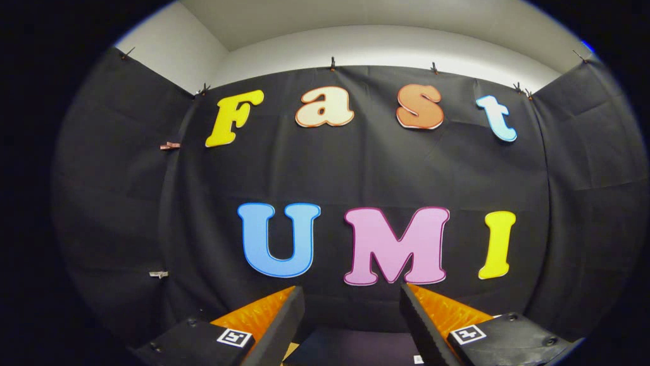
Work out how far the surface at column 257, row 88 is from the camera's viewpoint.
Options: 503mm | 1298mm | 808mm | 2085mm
808mm
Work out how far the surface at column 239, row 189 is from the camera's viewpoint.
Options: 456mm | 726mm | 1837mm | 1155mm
726mm
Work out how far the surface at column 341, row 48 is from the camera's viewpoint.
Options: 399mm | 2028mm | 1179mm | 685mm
1179mm
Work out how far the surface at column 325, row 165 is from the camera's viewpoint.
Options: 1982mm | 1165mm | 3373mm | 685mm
685mm
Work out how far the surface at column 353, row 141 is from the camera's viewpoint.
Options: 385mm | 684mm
684mm
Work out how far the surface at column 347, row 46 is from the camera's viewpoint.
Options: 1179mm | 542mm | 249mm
1179mm
